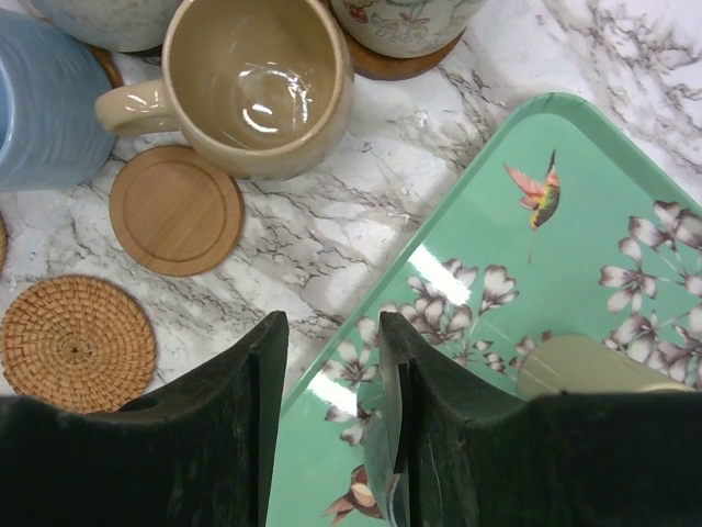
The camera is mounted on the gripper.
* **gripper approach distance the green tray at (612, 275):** 4.8 in
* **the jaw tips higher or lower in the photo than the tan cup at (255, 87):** lower
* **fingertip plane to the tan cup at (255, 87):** 7.5 in
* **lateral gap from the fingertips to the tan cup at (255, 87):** 2.2 in to the left
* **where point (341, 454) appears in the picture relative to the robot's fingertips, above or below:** below
